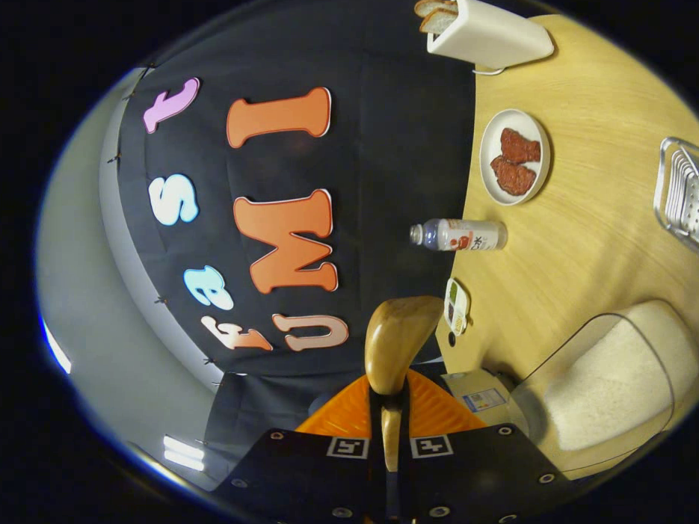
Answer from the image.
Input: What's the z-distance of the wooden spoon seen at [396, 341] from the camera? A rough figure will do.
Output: 9 centimeters
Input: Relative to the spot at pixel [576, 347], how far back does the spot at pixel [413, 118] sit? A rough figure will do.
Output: 31 centimeters
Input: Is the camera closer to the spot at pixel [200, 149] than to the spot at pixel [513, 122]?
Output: no
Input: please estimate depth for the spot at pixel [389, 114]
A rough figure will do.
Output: 50 centimeters
